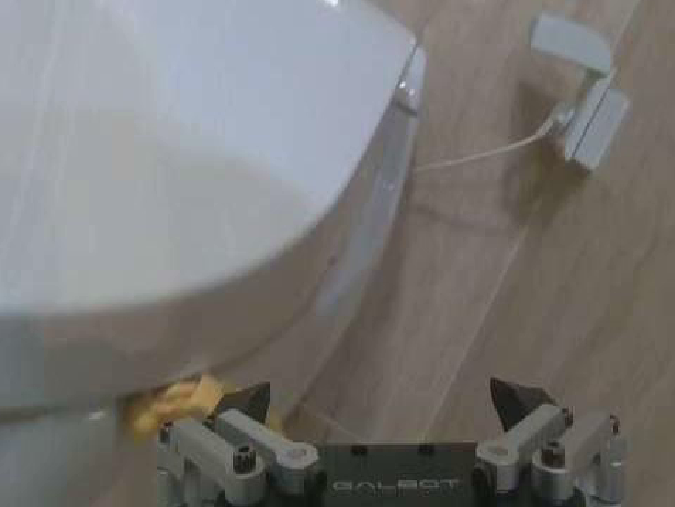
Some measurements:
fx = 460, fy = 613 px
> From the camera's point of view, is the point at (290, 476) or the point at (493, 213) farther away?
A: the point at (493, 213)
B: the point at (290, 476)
A
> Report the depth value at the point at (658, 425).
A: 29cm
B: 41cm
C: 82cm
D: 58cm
B
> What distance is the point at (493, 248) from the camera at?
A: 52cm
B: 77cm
B
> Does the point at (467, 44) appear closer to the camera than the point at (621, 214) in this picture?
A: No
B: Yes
A
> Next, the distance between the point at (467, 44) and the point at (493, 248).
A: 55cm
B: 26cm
B
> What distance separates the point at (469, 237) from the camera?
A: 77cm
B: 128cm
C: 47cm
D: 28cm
A
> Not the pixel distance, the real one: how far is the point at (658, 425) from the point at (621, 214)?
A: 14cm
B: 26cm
B
